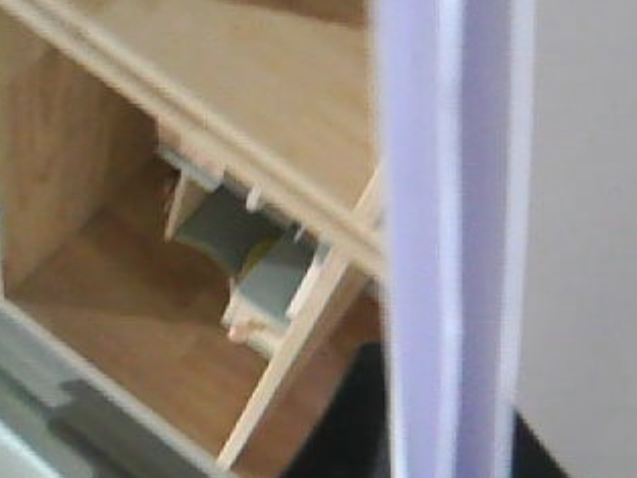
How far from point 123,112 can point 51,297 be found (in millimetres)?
245

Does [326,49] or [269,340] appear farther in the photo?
[269,340]

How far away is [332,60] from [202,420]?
1.879ft

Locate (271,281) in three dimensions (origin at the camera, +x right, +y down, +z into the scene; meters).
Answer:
(-0.045, 0.043, 1.027)

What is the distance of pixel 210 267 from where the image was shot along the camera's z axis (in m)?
1.287

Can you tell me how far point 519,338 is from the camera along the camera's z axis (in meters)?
0.455

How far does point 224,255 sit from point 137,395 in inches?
8.30

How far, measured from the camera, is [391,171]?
81mm

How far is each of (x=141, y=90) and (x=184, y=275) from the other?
0.563 m

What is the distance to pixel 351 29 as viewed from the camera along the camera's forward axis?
790 millimetres

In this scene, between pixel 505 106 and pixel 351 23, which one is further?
pixel 351 23

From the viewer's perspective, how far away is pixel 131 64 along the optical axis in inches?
28.86

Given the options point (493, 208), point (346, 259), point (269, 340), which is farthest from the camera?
point (269, 340)

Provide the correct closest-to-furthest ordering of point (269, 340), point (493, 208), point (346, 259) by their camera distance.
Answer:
point (493, 208)
point (346, 259)
point (269, 340)

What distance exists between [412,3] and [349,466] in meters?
0.040

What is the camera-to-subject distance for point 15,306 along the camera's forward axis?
3.982 feet

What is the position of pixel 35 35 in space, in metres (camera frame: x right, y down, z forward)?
(-0.235, -0.172, 0.866)

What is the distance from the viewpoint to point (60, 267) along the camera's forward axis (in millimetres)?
1244

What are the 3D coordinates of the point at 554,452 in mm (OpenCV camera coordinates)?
(108, 97, 459)

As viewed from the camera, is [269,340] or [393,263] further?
[269,340]

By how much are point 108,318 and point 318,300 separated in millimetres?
505

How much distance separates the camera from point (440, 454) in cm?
9.4

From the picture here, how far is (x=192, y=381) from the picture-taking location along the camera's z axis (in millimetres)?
1223
